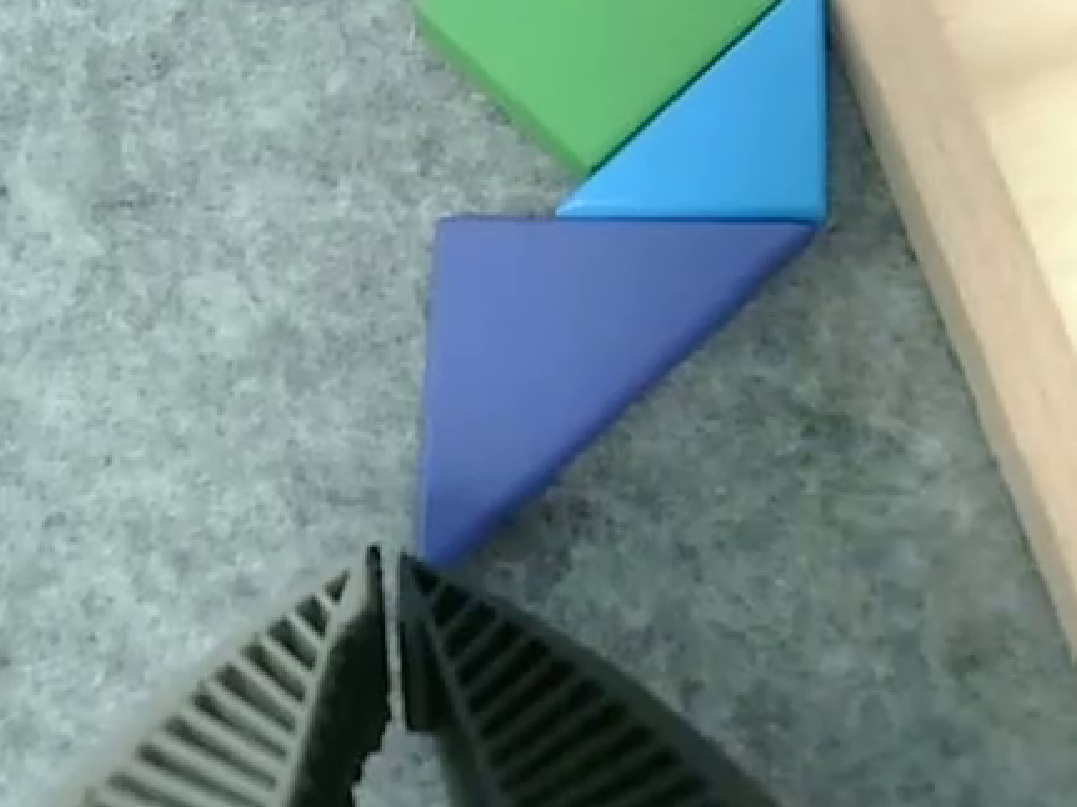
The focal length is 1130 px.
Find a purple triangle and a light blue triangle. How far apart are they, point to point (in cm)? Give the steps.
Purple triangle: pixel (560, 318), depth ≈ 14.0 cm
Light blue triangle: pixel (733, 151), depth ≈ 14.2 cm
Gap across the image ≈ 3.0 cm
Depth gap = 14.2 - 14.0 = 0.2 cm
Distance = √(gap across the image² + depth gap²) = √(3.0² + 0.2²) = 3.0 cm
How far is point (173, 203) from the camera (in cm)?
16.0
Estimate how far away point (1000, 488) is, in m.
0.137
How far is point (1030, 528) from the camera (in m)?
0.131
